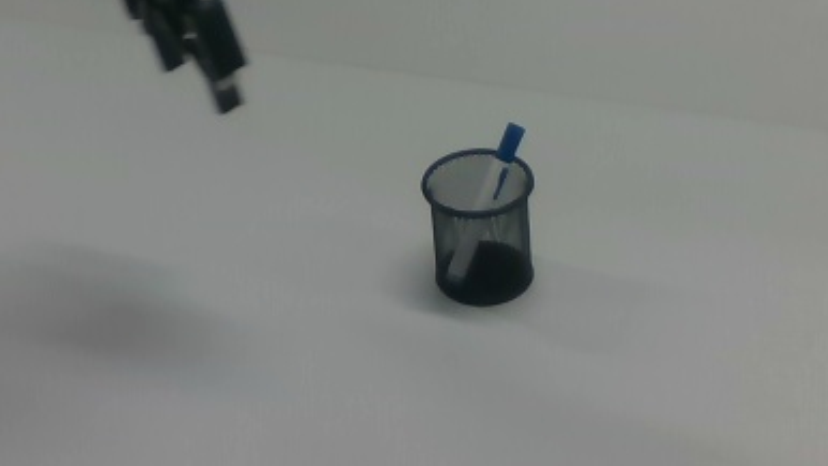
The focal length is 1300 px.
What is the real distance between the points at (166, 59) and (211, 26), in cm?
13.6
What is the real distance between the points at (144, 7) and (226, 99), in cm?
9.4
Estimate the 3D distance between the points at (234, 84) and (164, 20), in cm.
7.2
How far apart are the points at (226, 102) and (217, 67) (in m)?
0.046
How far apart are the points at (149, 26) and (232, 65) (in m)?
0.112
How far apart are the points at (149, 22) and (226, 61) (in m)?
0.101
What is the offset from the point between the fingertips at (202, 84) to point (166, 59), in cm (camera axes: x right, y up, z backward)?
-3.1, 2.2, -2.4
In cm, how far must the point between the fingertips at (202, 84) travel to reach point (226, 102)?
5.9
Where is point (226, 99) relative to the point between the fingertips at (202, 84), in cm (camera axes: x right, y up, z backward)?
2.2, -1.3, 5.3
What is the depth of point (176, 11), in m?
0.951
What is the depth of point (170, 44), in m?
1.056
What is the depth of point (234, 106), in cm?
99.1
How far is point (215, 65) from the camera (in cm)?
94.3
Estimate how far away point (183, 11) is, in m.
0.948
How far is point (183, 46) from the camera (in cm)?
96.3
